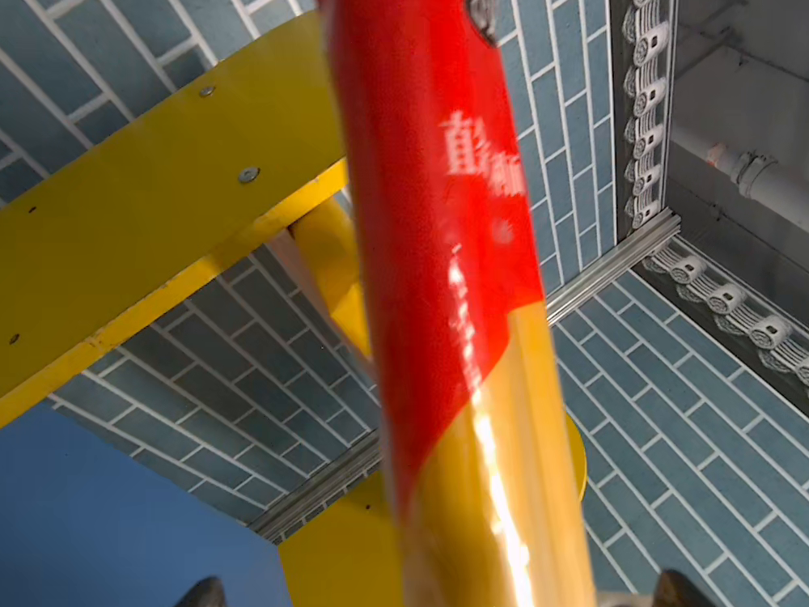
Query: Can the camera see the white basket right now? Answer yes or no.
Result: No.
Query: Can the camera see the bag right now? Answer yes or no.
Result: Yes.
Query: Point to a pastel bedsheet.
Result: This image doesn't seem to have a pastel bedsheet in it.
